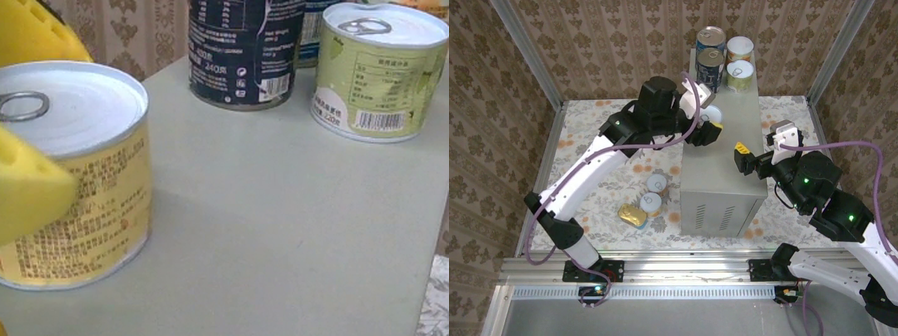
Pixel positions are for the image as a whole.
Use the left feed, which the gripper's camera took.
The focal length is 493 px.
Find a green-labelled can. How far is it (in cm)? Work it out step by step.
Position in the image: (381, 73)
Edges: (318, 64), (439, 80)
Size in pixels = √((439 − 318)² + (80 − 64)²) = 122 px
Actual size ≈ 7.1 cm
Depth = focal length × actual size / size in pixels = 493 × 7.1 / 122 = 28.7 cm
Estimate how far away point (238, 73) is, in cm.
30.1
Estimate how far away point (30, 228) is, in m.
0.149
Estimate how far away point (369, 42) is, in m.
0.264
